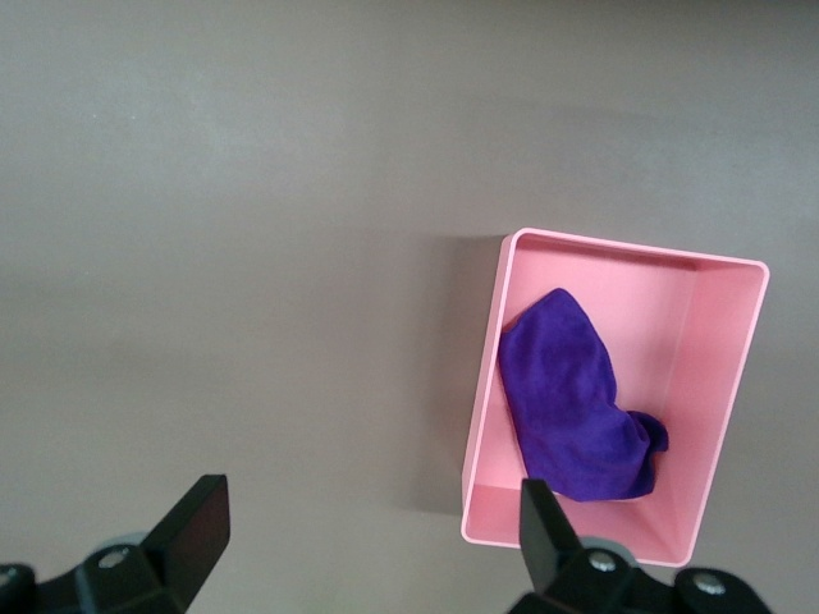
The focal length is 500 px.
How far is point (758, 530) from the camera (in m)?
0.612
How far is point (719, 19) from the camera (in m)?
0.502
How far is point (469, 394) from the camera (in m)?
0.581
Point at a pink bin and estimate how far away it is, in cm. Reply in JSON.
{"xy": [672, 312], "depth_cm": 56.3}
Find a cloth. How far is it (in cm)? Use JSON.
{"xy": [593, 448], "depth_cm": 55.8}
